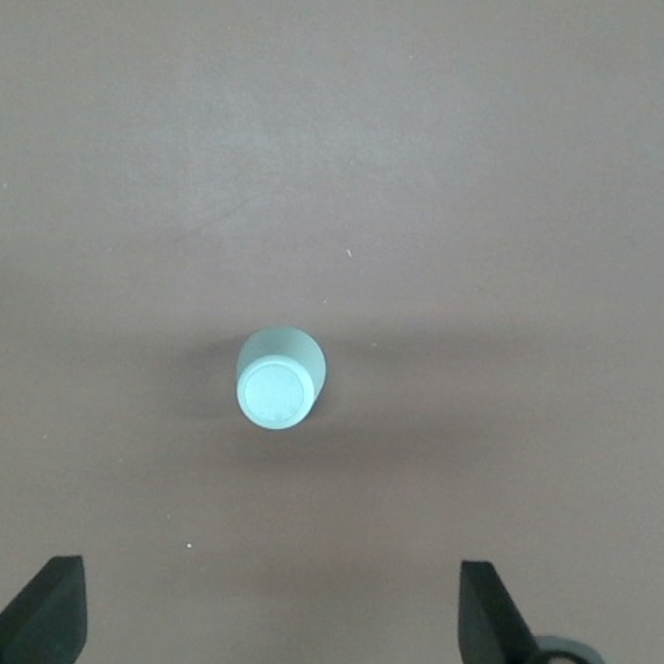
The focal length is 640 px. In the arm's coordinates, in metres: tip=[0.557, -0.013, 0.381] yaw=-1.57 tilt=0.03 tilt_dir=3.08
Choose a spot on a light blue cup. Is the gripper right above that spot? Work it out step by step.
Light blue cup: at (281, 367)
Going straight down, the gripper lands at: (303, 362)
Gap right in the picture ≈ -0.015 m
Gap up in the picture ≈ -0.001 m
Picture right, in the arm's axes = (cos(yaw), sin(yaw)) = (cos(-1.57), sin(-1.57)) = (0.001, -1.000)
Picture up, in the arm's axes = (-sin(yaw), cos(yaw)) = (1.000, 0.001)
Move = gap right * picture right + gap up * picture up = -0.015 * (0.001, -1.000) + (-0.001) * (1.000, 0.001) = (-0.001, 0.015) m
New position = tip + move = (0.557, -0.013) + (-0.001, 0.015) = (0.556, 0.002) m
Distance to move = sqrt((-0.001)^2 + 0.015^2) = 0.015 m
Lined up (within 0.02 m)? 0.015 < 0.02, so yes
